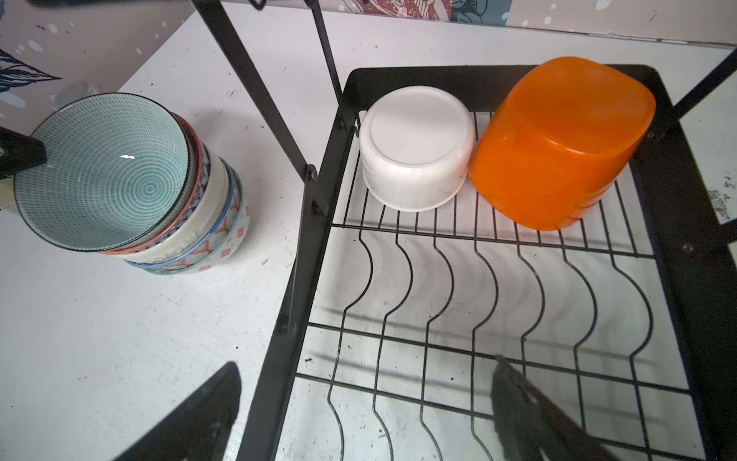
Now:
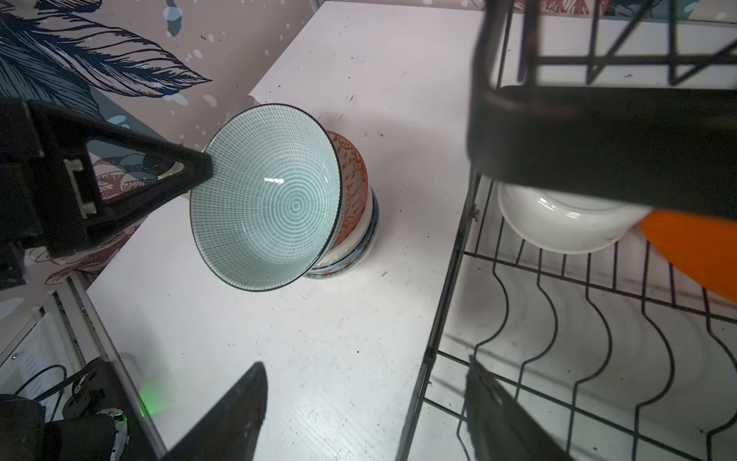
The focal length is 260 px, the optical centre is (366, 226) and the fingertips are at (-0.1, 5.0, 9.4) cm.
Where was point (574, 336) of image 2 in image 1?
[425, 282]
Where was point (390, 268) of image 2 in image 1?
[271, 254]
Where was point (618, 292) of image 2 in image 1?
[458, 237]
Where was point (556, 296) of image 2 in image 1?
[411, 250]
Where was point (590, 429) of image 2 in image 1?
[447, 363]
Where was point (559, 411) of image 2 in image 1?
[416, 351]
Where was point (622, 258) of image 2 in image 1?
[460, 210]
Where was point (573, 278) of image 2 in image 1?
[423, 232]
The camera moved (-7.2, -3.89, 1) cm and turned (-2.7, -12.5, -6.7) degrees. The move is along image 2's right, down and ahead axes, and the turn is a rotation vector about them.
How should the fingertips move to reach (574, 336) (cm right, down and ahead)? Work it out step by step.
Same point in image 1: (425, 282)
Lens distortion: small
With the camera's turn undone = (425, 282) rotated by (2.7, 12.5, 6.7) degrees = (481, 283)
Shift in x = 481 - 574 = -93 px
Pixels from centre = 481 - 366 = 115 px
Depth = (focal length × move right - pixels from centre × move ahead) / shift = (260 × (-7.2) - 115 × 1) / (-93) = (-1872 - 115) / (-93) = -1987 / (-93) = 21.4 cm
Right of the camera ≈ 17.2 cm
Down from the camera ≈ 8.4 cm
Offset = (right, down, depth) - fingertips = (17.2, 8.4, 21.4) - (-0.1, 5.0, 9.4) = (17.3, 3.4, 12.0) cm
Would the fingertips close on that exact spot? no
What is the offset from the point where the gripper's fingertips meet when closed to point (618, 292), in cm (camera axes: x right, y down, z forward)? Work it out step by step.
Same point in image 1: (458, 237)
Lens distortion: small
With the camera's turn undone = (458, 237) rotated by (2.7, 12.5, 6.7) degrees = (526, 241)
Shift in x = 526 - 618 = -92 px
Pixels from centre = 526 - 366 = 160 px
Depth = (focal length × move right - pixels from centre × move ahead) / shift = (260 × (-7.2) - 160 × 1) / (-92) = (-1872 - 160) / (-92) = -2032 / (-92) = 22.1 cm
Right of the camera ≈ 21.5 cm
Down from the camera ≈ 5.3 cm
Offset = (right, down, depth) - fingertips = (21.5, 5.3, 22.1) - (-0.1, 5.0, 9.4) = (21.6, 0.3, 12.7) cm
Would the fingertips close on that exact spot? no
